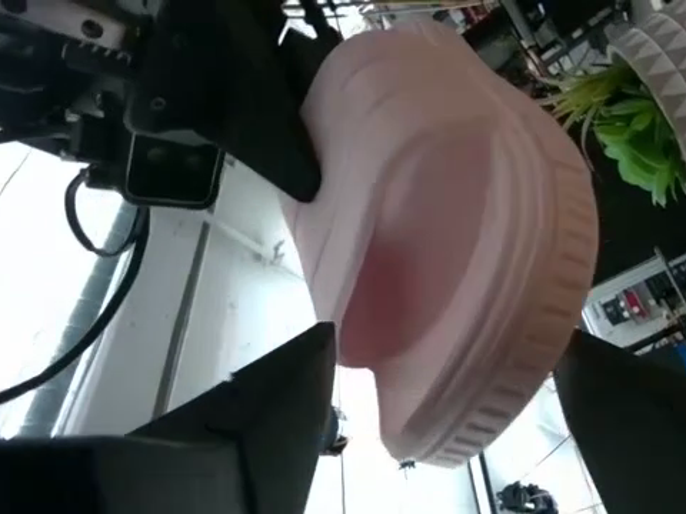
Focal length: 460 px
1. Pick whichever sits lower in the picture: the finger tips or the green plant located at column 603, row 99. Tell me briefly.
In the picture, the finger tips appear lower than the green plant located at column 603, row 99.
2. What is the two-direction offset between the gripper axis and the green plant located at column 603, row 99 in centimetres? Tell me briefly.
14.8 centimetres to the right and 5.2 centimetres up.
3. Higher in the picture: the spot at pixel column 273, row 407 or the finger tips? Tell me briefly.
In the picture, the finger tips appear higher than the spot at pixel column 273, row 407.
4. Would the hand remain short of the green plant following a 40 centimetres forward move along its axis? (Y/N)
N.
